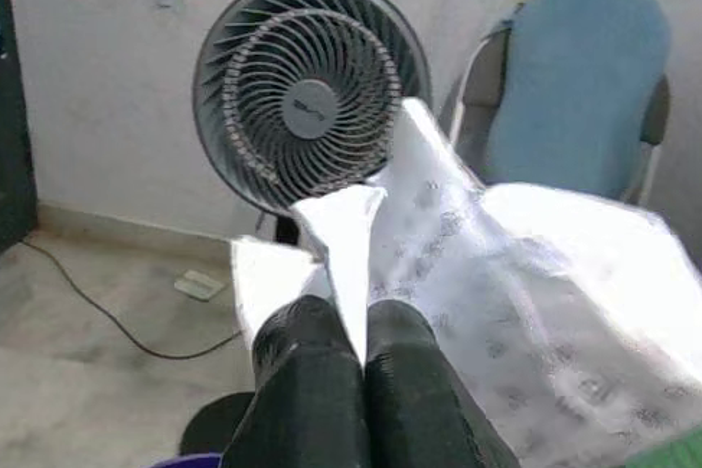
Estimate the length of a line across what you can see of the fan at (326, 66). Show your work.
Physical size: about 24.7 cm
Opposite edges: (215, 166), (392, 8)
Apparent size = sqrt((392 - 215)^2 + (166 - 8)^2) = 237 px
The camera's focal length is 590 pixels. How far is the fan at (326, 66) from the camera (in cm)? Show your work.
Depth = focal length * physical size / apparent size = 590 * 24.7 / 237 = 61.5 cm
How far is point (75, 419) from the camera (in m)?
1.051
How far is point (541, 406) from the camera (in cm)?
10.0
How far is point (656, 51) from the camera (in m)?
1.064
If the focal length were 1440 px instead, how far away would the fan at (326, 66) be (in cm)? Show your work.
Depth = focal length * physical size / apparent size = 1440 * 24.7 / 237 = 150.1 cm
